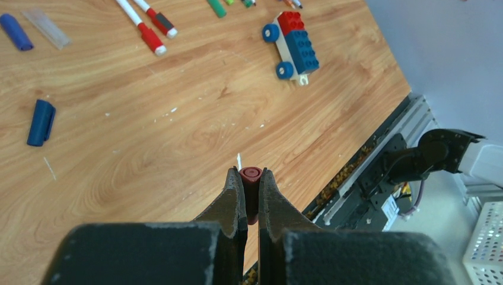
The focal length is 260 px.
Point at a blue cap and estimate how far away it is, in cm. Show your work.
Pixel: (41, 122)
Opposite edges: (36, 146), (47, 102)
Size in pixels = √((47 - 36)² + (146 - 102)²) = 45 px
Physical size ≈ 4.1 cm
Depth = focal length · physical size / size in pixels = 260 · 4.1 / 45 = 23.7 cm
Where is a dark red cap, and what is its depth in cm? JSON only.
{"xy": [250, 176], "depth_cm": 12.8}
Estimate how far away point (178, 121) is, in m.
0.304
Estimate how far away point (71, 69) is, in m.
0.255
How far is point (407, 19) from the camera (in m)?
0.632
